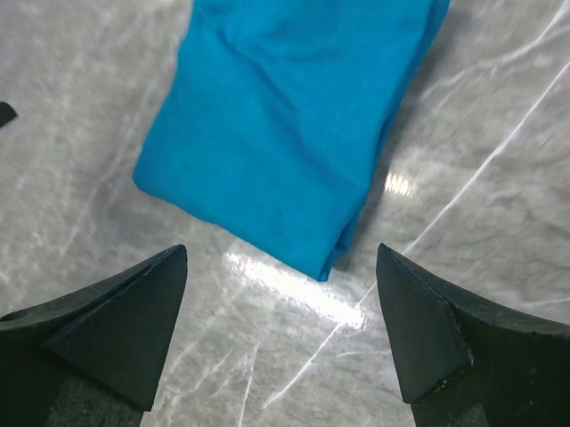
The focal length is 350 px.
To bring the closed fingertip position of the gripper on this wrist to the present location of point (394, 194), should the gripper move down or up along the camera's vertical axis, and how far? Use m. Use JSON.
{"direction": "up", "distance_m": 0.030}

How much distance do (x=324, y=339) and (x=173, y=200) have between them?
168 mm

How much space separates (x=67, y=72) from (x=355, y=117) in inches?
15.19

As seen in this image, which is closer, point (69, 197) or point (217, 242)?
point (217, 242)

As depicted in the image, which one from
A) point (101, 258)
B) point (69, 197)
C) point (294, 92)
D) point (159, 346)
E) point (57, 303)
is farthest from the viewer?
point (69, 197)

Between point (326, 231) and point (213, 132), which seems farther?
point (213, 132)

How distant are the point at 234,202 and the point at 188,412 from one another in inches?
7.44

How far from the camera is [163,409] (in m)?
0.312

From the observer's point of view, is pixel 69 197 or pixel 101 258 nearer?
pixel 101 258

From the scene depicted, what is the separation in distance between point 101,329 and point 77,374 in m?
0.011

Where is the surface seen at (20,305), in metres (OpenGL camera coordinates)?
(-0.336, -0.116, -0.428)

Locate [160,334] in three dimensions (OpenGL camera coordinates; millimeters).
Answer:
(-45, -42, -120)

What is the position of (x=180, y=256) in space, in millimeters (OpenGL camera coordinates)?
(-45, -18, -142)

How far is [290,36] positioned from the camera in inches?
10.10

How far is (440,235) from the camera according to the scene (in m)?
0.221

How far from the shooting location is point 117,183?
1.192 feet

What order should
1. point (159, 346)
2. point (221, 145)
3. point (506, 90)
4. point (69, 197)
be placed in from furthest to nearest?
1. point (69, 197)
2. point (221, 145)
3. point (506, 90)
4. point (159, 346)

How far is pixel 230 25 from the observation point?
0.945 ft

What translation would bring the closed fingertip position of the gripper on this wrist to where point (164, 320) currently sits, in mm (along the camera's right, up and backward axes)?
(-40, -20, 26)

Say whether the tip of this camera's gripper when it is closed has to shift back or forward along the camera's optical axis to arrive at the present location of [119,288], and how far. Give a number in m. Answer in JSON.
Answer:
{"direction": "back", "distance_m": 0.053}

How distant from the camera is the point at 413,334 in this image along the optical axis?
0.334ft

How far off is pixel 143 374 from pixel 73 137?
389mm

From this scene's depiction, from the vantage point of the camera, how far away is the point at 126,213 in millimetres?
353

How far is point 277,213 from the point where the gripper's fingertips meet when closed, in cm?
9.7

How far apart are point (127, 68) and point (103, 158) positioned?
100mm

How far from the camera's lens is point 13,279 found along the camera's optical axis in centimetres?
43.9

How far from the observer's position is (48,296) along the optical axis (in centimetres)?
40.3
